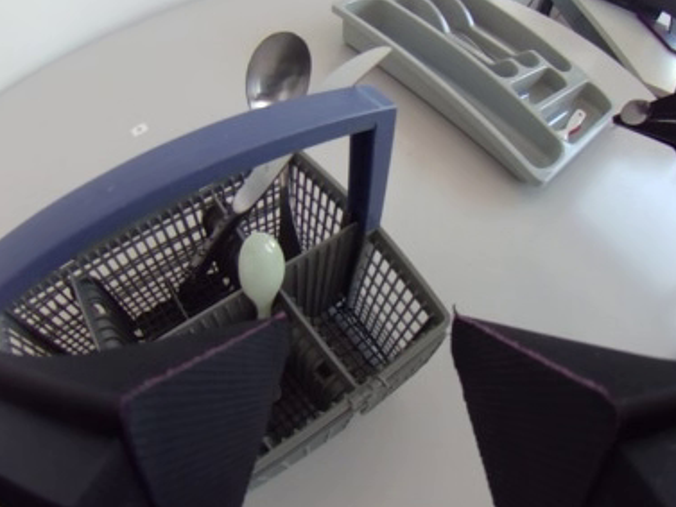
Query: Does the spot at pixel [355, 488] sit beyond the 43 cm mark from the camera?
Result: No.
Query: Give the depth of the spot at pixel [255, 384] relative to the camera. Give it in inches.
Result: 3.4 in.
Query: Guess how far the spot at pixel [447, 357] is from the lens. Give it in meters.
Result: 0.308 m.
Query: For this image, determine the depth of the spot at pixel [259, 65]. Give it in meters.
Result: 0.208 m.
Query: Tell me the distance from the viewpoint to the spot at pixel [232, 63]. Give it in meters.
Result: 0.472 m.
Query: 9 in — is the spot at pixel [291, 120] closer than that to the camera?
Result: Yes.
